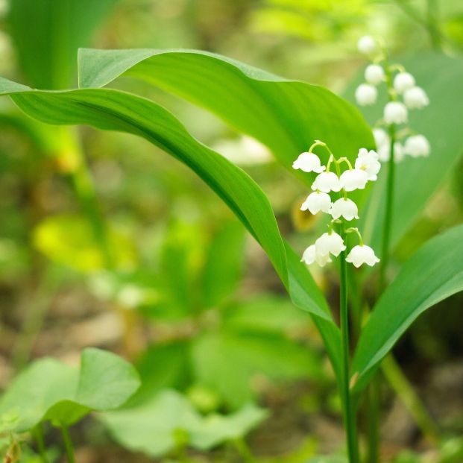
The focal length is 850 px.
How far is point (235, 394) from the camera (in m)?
0.341
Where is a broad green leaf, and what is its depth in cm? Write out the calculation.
Pixel: (240, 98)
Edges: (79, 51), (372, 140)
Span in the image = sqrt((372 - 79)**2 + (140 - 51)**2) = 306 px
True span ~ 8.7 cm
Depth = focal length * true span / span in the image = 850 * 8.7 / 306 = 24.2 cm
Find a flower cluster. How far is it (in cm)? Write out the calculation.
Pixel: (395, 104)
Edges: (371, 37), (408, 155)
Span in the image = sqrt((408 - 371)**2 + (155 - 37)**2) = 124 px
True span ~ 3.7 cm
Depth = focal length * true span / span in the image = 850 * 3.7 / 124 = 25.4 cm
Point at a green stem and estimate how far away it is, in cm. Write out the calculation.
Pixel: (387, 215)
Edges: (379, 294), (393, 124)
Span in the image = sqrt((393 - 379)**2 + (294 - 124)**2) = 171 px
True span ~ 5.3 cm
Depth = focal length * true span / span in the image = 850 * 5.3 / 171 = 26.3 cm
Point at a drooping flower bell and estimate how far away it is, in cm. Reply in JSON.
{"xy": [361, 256], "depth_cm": 21.4}
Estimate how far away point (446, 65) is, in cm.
31.5
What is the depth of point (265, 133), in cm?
25.6
